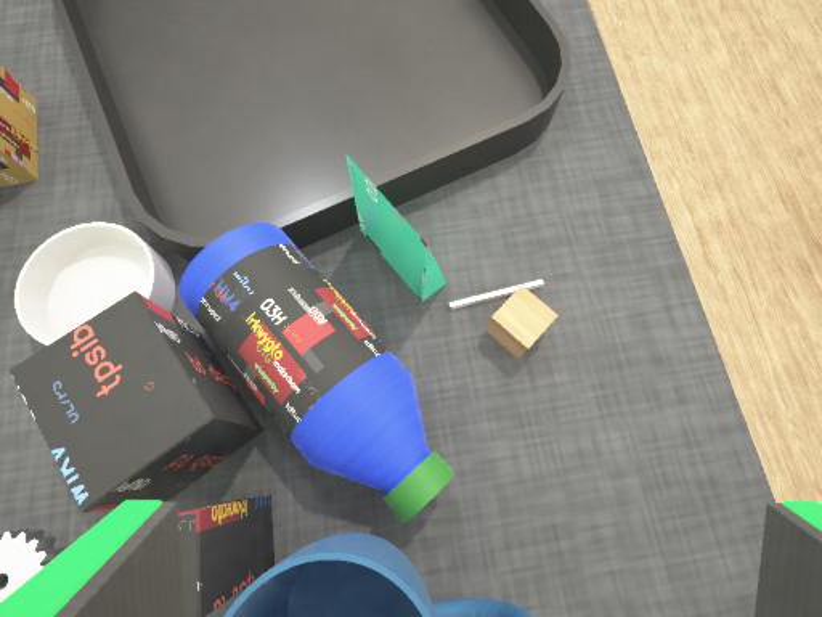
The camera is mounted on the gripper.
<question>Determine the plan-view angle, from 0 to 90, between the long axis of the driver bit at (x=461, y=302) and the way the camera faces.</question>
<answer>74 degrees</answer>
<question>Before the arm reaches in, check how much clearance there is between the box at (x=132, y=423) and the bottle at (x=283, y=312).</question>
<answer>0.7 cm</answer>
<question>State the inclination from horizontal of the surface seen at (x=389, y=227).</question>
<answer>90 degrees</answer>
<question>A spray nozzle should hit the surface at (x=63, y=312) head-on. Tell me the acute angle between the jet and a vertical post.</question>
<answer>0 degrees</answer>
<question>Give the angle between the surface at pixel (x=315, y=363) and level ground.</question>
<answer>0 degrees</answer>
